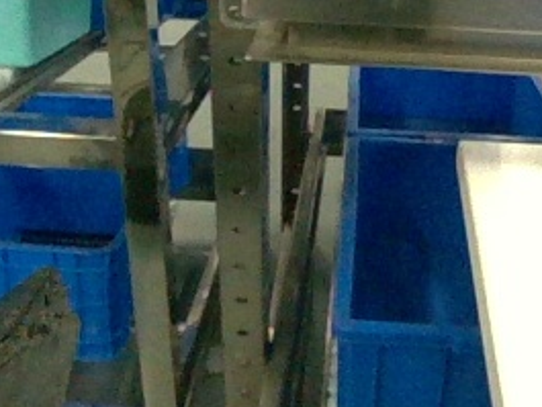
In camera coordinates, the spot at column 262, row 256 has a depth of 0.924 meters.
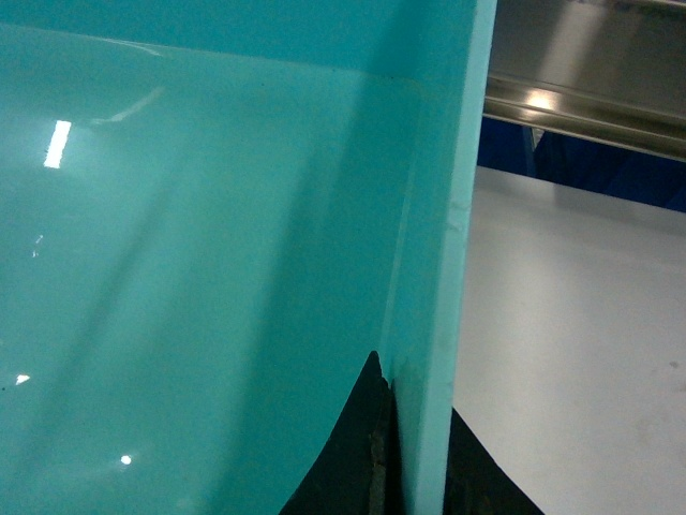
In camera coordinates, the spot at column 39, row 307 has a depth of 0.166 meters.
